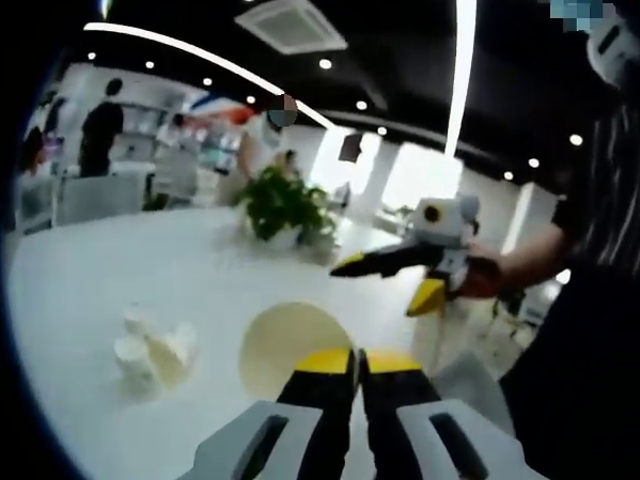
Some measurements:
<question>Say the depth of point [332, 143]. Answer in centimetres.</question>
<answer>Approximately 547.3cm</answer>
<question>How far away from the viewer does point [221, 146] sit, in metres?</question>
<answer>Approximately 4.456m</answer>
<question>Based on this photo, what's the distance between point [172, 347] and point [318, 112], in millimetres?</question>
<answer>Approximately 5791mm</answer>
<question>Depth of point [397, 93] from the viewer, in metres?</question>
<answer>Approximately 3.108m</answer>
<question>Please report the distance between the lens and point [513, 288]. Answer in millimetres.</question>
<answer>Approximately 247mm</answer>
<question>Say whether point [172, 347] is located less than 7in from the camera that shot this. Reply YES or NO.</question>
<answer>NO</answer>
